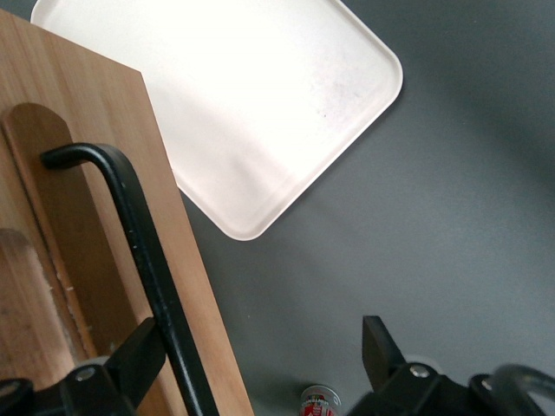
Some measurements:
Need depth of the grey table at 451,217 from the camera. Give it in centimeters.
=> 36.1
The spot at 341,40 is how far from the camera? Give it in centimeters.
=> 34.7
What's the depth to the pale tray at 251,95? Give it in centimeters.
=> 37.6
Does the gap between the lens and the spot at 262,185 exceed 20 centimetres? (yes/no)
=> yes
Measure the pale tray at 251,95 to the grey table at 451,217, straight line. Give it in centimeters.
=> 25.8
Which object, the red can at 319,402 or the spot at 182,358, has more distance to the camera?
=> red can at 319,402
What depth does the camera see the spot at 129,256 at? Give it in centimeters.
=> 17.3
